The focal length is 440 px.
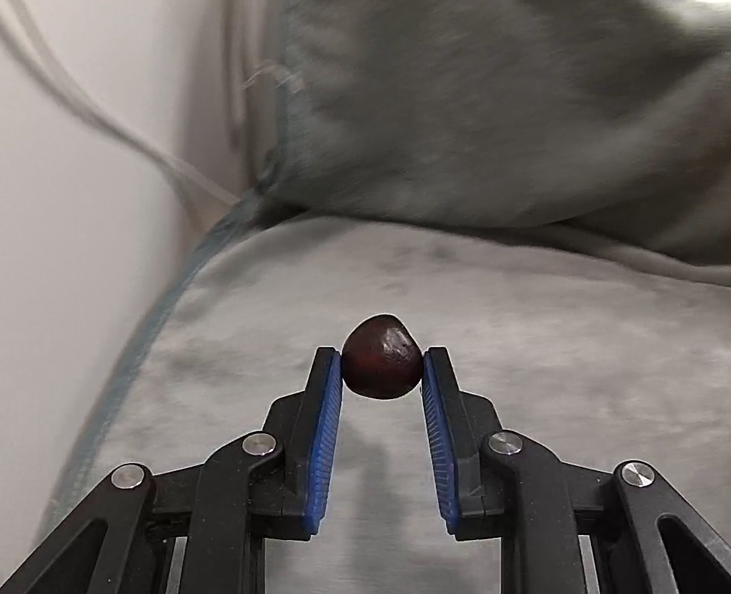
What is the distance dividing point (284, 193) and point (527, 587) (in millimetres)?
229

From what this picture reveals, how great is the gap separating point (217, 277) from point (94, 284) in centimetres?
7.4

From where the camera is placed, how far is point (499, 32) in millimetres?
197

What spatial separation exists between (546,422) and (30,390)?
0.740 ft

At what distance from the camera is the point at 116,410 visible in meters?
0.17

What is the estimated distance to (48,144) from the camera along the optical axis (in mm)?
126

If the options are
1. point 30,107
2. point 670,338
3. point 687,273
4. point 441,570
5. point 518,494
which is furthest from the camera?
point 687,273

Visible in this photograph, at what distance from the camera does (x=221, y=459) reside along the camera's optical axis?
7.9 centimetres

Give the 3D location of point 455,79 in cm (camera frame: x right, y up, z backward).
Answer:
(5.0, 12.2, -22.0)

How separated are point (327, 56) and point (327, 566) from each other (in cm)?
23.8

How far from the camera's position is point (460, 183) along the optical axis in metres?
0.26

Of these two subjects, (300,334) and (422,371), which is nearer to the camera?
(422,371)

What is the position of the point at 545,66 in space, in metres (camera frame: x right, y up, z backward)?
(0.099, 0.125, -0.202)

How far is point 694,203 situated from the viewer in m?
0.25

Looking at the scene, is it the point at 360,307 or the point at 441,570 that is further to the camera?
the point at 360,307

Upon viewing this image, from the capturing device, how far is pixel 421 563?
143 millimetres

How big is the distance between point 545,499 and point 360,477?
115 mm

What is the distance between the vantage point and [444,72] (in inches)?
8.64

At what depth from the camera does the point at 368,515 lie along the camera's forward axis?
6.18 inches

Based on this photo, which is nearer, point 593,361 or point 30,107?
point 30,107

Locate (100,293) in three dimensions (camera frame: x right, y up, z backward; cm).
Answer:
(-12.5, -0.2, -18.0)

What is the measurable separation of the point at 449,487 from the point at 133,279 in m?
0.19

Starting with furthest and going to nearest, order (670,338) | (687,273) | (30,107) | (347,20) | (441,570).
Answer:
(687,273) > (670,338) > (347,20) > (441,570) > (30,107)
